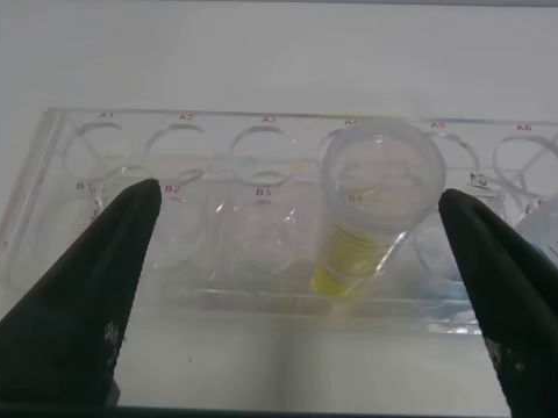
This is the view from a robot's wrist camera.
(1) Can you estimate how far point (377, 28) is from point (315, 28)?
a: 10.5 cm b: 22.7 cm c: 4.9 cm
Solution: c
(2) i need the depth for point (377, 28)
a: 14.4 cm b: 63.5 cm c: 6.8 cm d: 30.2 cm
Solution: d
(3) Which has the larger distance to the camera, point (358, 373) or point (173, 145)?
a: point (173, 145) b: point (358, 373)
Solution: a
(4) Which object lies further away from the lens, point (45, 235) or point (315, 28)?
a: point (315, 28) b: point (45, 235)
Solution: a
